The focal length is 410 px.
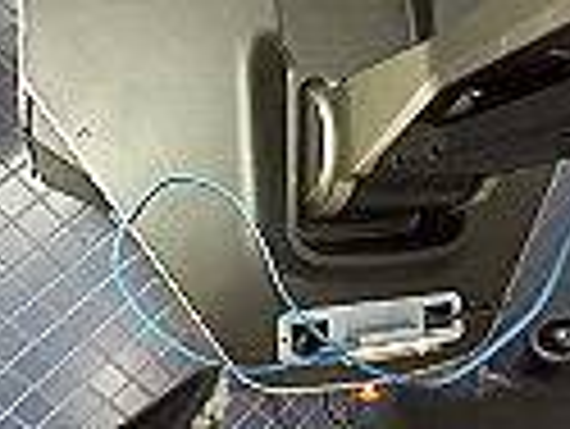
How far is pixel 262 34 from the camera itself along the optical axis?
15.45 inches

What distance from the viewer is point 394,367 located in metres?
0.416

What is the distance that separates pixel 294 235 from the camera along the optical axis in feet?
1.217

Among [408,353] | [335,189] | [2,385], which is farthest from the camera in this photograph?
[2,385]

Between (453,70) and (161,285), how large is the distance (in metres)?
0.544

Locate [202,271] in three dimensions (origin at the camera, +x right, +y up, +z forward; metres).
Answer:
(-0.075, -0.052, 0.369)

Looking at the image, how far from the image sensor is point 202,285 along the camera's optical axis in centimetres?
36.9

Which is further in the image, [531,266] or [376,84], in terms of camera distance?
[531,266]

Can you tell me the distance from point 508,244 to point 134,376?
576mm

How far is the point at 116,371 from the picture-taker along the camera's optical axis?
2.082 ft

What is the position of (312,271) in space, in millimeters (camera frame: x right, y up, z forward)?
(27, -56, 398)

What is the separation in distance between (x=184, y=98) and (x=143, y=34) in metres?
0.064

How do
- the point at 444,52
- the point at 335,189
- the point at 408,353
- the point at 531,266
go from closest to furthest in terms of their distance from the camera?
the point at 444,52 < the point at 335,189 < the point at 408,353 < the point at 531,266

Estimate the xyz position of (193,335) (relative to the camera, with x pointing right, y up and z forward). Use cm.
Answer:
(-15.0, -19.9, 66.1)

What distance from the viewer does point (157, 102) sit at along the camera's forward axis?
1.181 feet

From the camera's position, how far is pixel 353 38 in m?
0.466

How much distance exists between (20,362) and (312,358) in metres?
0.473

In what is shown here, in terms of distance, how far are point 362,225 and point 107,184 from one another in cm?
27.3

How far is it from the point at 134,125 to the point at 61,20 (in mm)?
102

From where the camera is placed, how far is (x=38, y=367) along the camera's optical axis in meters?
0.595

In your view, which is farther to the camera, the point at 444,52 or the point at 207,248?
the point at 207,248

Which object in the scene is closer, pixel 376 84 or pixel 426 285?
pixel 376 84

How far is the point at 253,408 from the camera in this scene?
72.1cm
